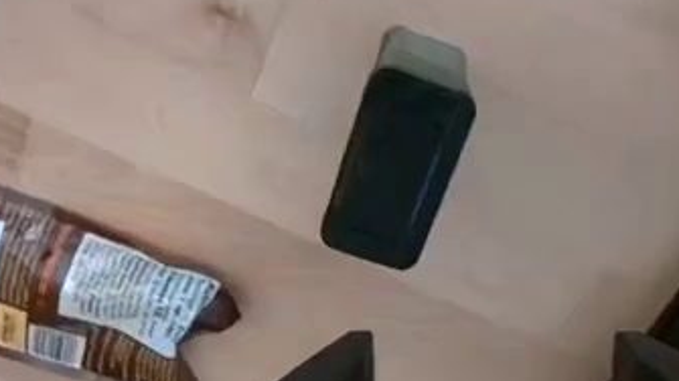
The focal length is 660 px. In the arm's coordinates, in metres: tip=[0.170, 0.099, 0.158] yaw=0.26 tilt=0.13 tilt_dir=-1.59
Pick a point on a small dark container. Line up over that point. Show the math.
Small dark container: at (398, 148)
Spot straight below the gripper: (475, 92)
Error right in the picture ≈ -0.024 m
Error up in the picture ≈ 0.004 m
Picture right, in the arm's axes = (cos(yaw), sin(yaw)) = (cos(0.26), sin(0.26)) = (0.966, 0.257)
Picture up, in the arm's axes = (-sin(yaw), cos(yaw)) = (-0.257, 0.966)
Move = error right · picture right + error up · picture up = -0.024 · (0.966, 0.257) + 0.004 · (-0.257, 0.966) = (-0.024, -0.002) m
Target = tip + move = (0.170, 0.099) + (-0.024, -0.002) = (0.146, 0.097) m
Distance to move = √((-0.024)² + (-0.002)²) = 0.024 m
Lined up to begin with (within 0.02 m)? 0.024 ≥ 0.02, so no
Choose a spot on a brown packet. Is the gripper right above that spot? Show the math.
Brown packet: at (86, 309)
Spot straight below the gripper: (475, 92)
Error right in the picture ≈ -0.167 m
Error up in the picture ≈ -0.090 m
Picture right, in the arm's axes = (cos(yaw), sin(yaw)) = (cos(0.26), sin(0.26)) = (0.966, 0.257)
Picture up, in the arm's axes = (-sin(yaw), cos(yaw)) = (-0.257, 0.966)
Move = error right · picture right + error up · picture up = -0.167 · (0.966, 0.257) + (-0.090) · (-0.257, 0.966) = (-0.138, -0.130) m
Target = tip + move = (0.170, 0.099) + (-0.138, -0.130) = (0.032, -0.031) m
Distance to move = √((-0.138)² + (-0.130)²) = 0.190 m
Lined up (within 0.02 m)? 0.190 ≥ 0.02, so no
